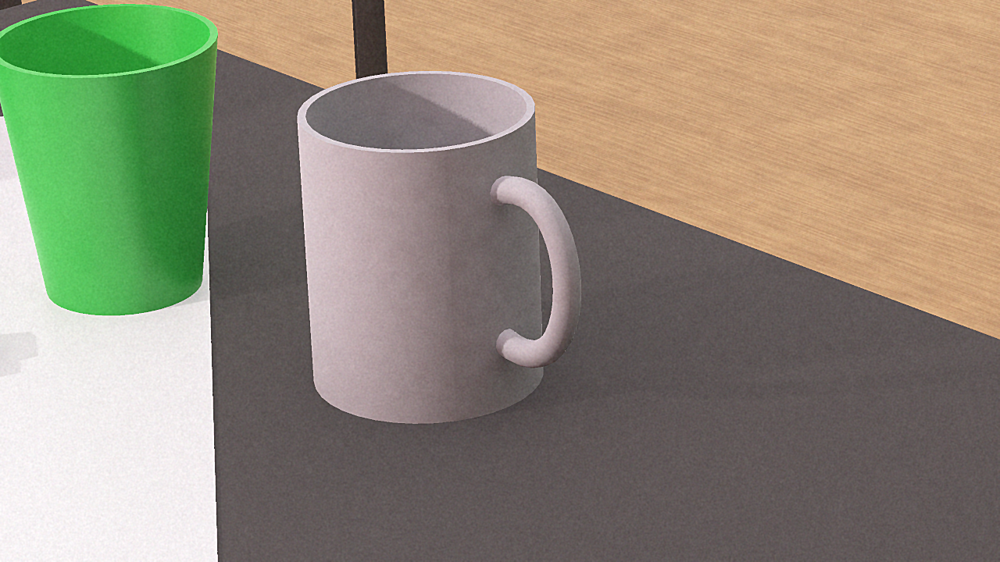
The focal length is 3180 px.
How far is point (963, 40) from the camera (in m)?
4.09
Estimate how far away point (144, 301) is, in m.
1.24
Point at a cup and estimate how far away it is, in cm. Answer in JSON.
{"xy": [113, 150], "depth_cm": 120.5}
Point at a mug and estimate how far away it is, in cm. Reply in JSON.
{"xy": [430, 247], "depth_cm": 111.7}
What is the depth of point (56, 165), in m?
1.21
